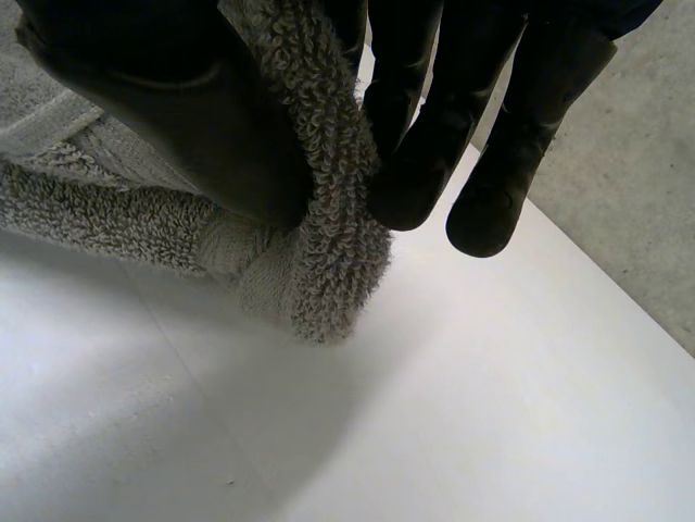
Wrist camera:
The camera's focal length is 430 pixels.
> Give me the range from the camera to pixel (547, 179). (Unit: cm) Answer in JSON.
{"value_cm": 57.7}
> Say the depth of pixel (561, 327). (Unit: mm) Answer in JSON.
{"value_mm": 377}
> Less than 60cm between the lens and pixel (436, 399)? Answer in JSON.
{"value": true}
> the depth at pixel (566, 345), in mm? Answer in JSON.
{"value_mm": 360}
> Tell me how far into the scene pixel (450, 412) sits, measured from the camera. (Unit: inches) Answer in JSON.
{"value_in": 9.3}
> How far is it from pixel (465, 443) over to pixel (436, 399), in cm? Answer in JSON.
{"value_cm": 2.6}
